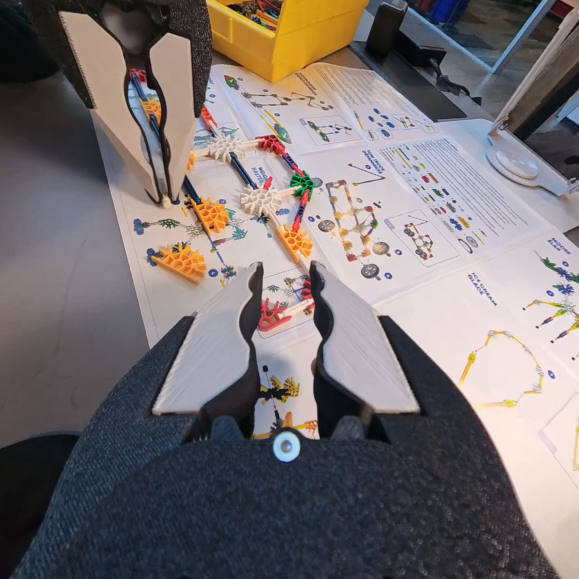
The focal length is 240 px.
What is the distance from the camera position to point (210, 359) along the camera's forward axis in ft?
0.249

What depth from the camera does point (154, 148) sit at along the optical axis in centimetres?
23.0

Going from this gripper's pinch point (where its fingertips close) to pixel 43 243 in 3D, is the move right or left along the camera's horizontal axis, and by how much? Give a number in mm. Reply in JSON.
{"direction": "left", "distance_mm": 169}

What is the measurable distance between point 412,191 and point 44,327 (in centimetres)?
34.4

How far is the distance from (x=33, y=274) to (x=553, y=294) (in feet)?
1.433

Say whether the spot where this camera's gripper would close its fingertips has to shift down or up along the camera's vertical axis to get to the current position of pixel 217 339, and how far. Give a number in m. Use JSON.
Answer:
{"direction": "down", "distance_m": 0.031}

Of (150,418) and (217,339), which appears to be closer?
(150,418)

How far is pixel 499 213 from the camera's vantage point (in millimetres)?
290

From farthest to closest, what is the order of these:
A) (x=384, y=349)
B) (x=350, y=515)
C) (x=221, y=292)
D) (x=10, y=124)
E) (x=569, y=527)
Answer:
(x=10, y=124)
(x=569, y=527)
(x=221, y=292)
(x=384, y=349)
(x=350, y=515)

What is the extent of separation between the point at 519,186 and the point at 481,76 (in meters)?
3.564

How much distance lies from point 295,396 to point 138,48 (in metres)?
0.254

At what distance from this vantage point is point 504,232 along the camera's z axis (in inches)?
10.83

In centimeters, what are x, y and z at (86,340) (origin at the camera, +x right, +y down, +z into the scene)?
(-12.2, 3.0, 14.6)

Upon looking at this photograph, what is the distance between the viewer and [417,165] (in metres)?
0.307

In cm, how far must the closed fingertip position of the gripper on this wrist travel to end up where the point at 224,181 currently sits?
13.2

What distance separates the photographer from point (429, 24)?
3179 mm

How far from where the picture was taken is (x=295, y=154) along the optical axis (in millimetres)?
269

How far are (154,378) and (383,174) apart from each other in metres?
0.305

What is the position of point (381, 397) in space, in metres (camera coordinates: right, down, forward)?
(0.025, 0.029, 0.065)

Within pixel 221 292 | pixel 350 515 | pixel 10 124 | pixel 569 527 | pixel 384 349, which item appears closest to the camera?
pixel 350 515

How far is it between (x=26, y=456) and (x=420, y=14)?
5338 mm

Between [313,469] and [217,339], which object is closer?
[313,469]

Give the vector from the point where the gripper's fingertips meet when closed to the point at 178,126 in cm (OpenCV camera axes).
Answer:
(-7.8, -10.1, 1.9)

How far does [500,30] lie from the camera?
137.07 inches

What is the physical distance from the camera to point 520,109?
175.6 centimetres

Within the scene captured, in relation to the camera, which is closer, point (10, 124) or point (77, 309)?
point (77, 309)

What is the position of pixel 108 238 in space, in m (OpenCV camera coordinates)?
(-0.134, -0.038, 0.179)
